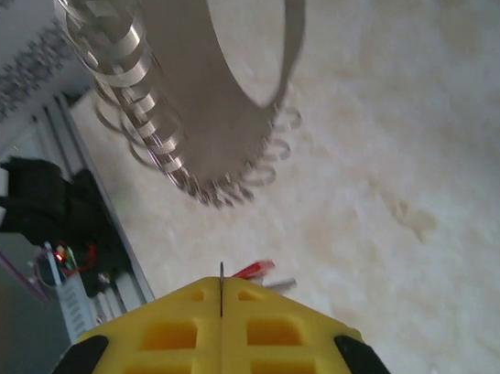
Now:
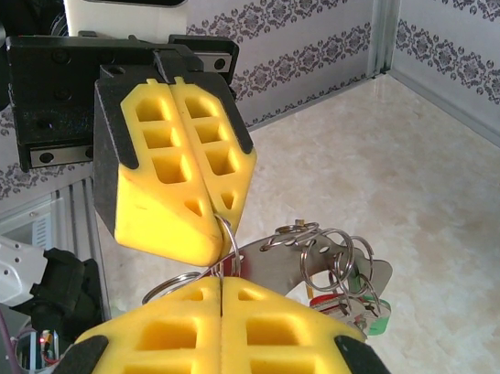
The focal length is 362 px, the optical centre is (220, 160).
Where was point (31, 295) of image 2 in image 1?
[3, 209]
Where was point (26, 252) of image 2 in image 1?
out of view
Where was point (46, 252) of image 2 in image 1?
[4, 164]
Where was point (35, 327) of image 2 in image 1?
[36, 243]
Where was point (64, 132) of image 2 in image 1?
moved
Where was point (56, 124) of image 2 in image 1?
moved
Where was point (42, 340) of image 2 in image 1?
[59, 257]
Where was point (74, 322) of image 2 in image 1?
[75, 229]
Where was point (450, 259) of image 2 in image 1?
[484, 29]
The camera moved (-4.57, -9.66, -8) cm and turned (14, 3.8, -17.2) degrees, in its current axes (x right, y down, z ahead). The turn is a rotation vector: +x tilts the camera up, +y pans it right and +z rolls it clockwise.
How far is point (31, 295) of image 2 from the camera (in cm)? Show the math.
Match in image 1: (3, 209)
Lens distortion: small
Corrected for the turn = (3, 209) rotated by (-14, -3.8, 17.2) degrees = (-60, 228)
Parallax in x = -60 - 31 = -91 px
Pixels from centre = -60 - 220 = -280 px
Depth = (focal length · move right - pixels from centre · move ahead) / parallax = (362 · (-4.57) - (-280) · (-8)) / (-91) = (-1654.34 - 2240) / (-91) = -3894.34 / (-91) = 42.8 cm
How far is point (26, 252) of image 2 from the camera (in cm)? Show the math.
Match in image 1: out of view, so can't triangulate
Depth ≈ 43.5 cm
